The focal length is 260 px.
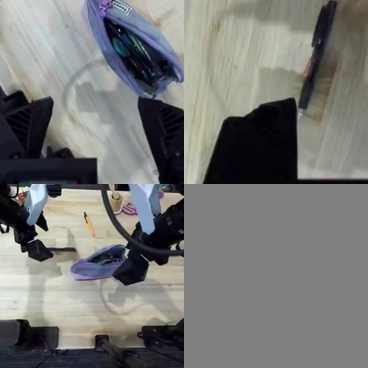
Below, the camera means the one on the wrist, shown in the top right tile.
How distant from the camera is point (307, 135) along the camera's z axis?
1.059 feet

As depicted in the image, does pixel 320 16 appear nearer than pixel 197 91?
Yes

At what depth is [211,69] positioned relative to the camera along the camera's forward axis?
32.4 centimetres

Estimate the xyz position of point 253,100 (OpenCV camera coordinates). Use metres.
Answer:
(-0.026, 0.011, 0.324)

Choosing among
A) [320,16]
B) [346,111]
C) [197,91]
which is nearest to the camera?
[320,16]

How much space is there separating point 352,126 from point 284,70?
10.6 cm

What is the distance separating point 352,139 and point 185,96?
0.699 ft

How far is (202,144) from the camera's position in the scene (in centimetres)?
34.6

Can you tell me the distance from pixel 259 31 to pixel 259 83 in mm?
62

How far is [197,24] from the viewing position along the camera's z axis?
1.032 ft

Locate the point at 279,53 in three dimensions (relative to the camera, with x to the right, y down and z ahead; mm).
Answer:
(4, -45, 308)

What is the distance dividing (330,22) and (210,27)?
0.139 metres

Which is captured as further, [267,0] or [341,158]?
[341,158]

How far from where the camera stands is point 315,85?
12.17 inches

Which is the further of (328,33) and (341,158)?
(341,158)

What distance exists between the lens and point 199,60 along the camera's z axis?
32.3cm

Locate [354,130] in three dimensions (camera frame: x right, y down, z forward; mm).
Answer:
(95, 47, 314)

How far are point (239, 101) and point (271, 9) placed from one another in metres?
0.118

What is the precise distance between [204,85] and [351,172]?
21.3cm

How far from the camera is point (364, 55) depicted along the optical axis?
294 mm

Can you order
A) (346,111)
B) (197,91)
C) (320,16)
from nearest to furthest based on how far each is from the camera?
1. (320,16)
2. (346,111)
3. (197,91)

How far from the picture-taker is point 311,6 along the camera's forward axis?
29.1 centimetres

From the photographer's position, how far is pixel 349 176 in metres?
0.327
